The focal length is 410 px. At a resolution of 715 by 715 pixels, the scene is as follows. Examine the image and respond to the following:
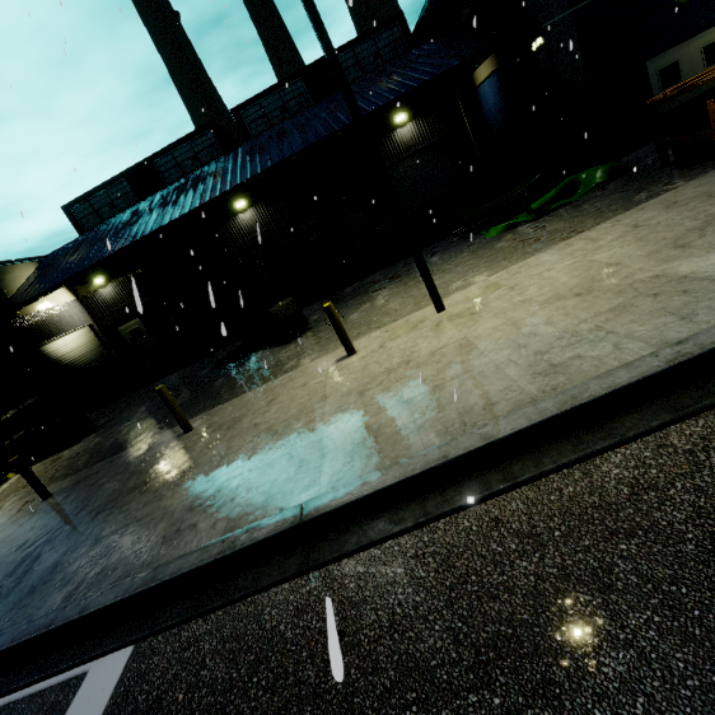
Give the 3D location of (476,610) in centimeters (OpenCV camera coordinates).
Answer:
(86, 183, 307)

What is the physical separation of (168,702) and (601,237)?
9404 mm

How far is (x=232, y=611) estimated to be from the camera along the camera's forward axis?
410cm

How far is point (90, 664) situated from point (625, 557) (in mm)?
5205

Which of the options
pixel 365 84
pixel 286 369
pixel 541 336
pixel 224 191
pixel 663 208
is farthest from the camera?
pixel 365 84

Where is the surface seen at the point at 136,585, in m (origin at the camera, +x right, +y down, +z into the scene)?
(-2.54, 2.61, 4.68)

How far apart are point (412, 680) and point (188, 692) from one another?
2.04m

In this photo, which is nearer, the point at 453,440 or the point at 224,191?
the point at 453,440

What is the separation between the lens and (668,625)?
2512 mm

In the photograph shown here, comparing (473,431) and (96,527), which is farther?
(96,527)

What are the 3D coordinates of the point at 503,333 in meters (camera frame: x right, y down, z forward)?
(2.19, -0.37, 6.22)

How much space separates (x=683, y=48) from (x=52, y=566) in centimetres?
2250

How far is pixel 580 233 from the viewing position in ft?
30.5

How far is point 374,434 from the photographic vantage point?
5.32 m

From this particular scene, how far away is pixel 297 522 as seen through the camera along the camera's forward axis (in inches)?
173

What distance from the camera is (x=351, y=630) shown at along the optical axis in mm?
3358

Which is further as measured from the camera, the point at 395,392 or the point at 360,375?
the point at 360,375

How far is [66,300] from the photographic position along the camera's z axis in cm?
2187

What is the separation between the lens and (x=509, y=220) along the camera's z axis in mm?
13806

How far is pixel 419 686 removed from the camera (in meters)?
2.80

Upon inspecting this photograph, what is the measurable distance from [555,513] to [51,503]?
1021cm

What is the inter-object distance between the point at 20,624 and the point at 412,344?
22.3 ft

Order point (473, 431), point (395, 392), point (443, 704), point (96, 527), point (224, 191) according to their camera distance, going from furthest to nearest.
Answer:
point (224, 191) → point (96, 527) → point (395, 392) → point (473, 431) → point (443, 704)
